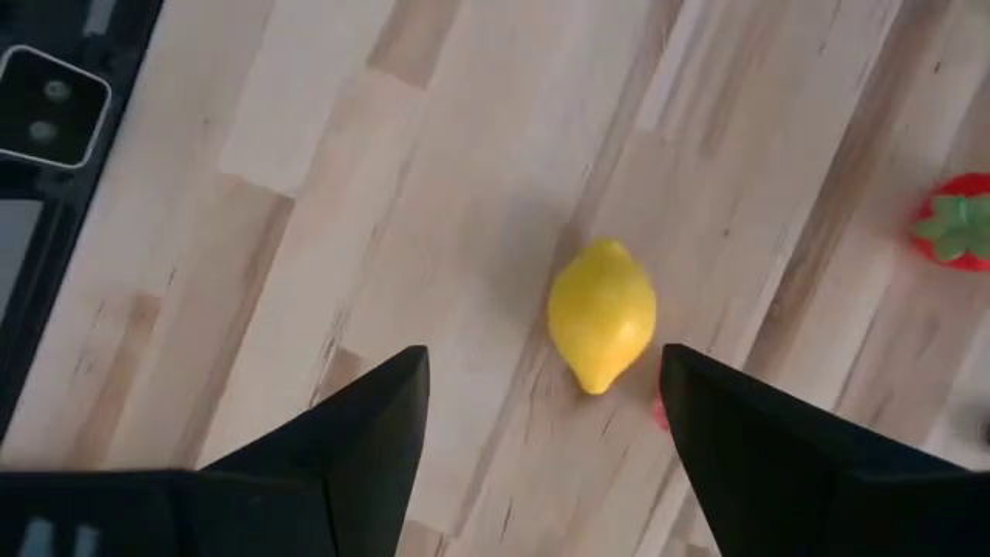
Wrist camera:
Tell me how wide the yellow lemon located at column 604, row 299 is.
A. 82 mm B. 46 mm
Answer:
B.
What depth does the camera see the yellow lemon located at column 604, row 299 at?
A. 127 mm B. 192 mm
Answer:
B.
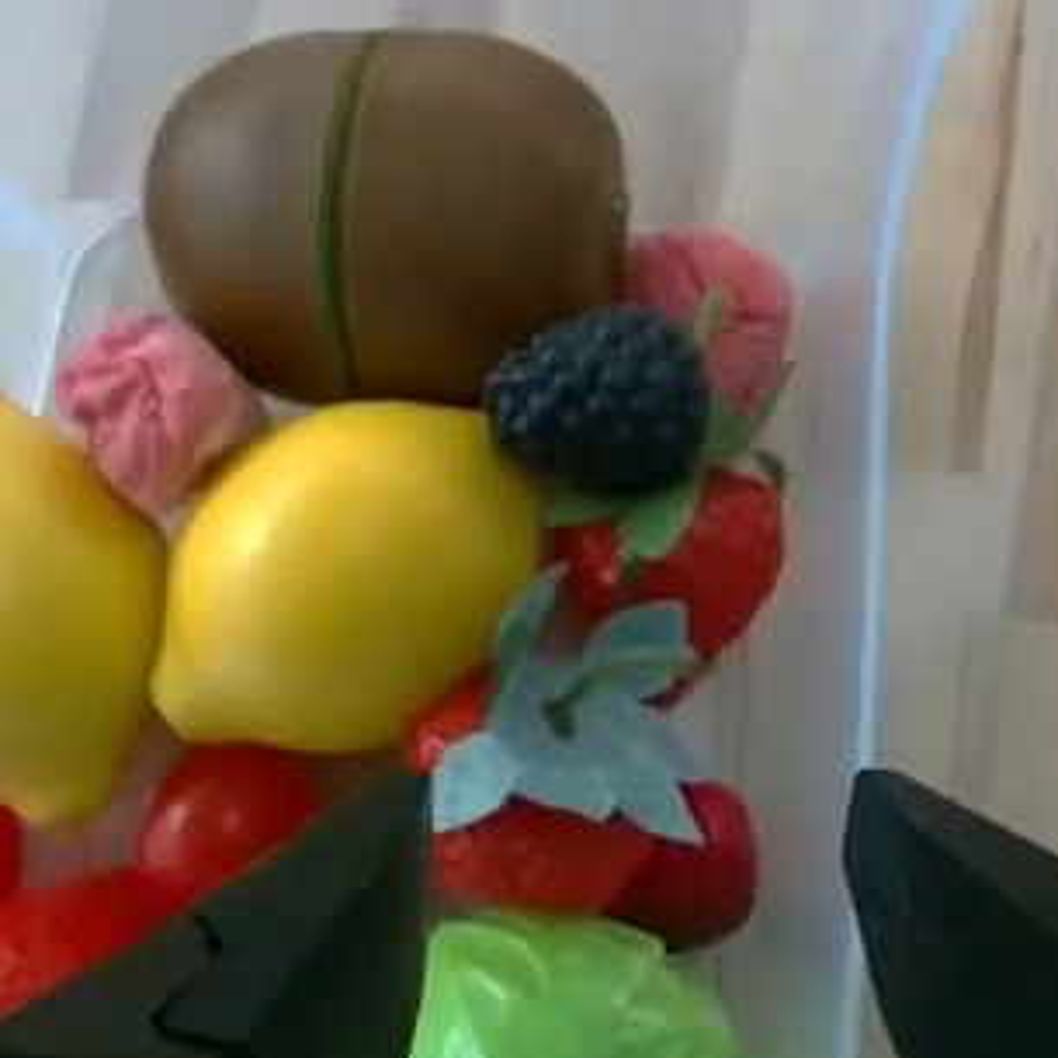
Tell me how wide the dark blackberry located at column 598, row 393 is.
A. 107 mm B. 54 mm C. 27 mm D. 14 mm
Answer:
C.
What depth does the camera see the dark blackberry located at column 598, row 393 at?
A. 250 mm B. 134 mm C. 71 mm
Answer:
B.
